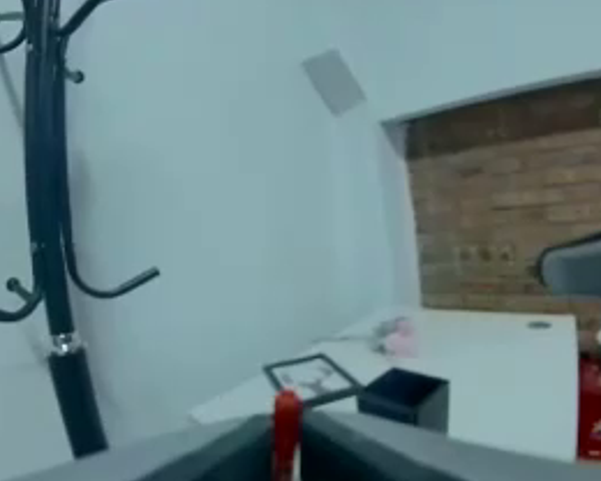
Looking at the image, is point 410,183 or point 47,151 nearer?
point 47,151

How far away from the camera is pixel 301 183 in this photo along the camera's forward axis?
3.389 ft

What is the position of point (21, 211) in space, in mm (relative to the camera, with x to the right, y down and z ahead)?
(-454, -48, 469)

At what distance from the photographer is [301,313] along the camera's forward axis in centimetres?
99.1

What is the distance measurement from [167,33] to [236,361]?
0.789 m

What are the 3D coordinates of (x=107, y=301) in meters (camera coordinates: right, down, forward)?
(-0.350, 0.113, 0.573)

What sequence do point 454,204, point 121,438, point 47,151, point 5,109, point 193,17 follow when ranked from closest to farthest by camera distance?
point 47,151 < point 5,109 < point 121,438 < point 193,17 < point 454,204

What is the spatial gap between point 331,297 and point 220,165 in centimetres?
55.8

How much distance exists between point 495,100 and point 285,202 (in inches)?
30.69

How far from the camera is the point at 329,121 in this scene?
1.179 m

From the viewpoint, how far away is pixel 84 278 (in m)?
0.546

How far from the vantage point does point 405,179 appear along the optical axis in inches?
49.81

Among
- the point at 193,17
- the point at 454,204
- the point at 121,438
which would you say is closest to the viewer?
the point at 121,438

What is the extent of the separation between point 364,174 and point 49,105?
0.958 meters

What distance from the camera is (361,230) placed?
1.172 meters

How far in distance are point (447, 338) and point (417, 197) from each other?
0.591 m

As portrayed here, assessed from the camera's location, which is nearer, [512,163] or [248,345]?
[248,345]

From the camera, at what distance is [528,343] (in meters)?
0.713

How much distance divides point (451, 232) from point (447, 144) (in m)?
0.308

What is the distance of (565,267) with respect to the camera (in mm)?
171

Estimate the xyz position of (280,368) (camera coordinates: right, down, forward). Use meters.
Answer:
(-0.040, 0.281, 0.736)

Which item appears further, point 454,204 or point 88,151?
point 454,204

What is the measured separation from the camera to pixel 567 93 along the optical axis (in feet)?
2.972
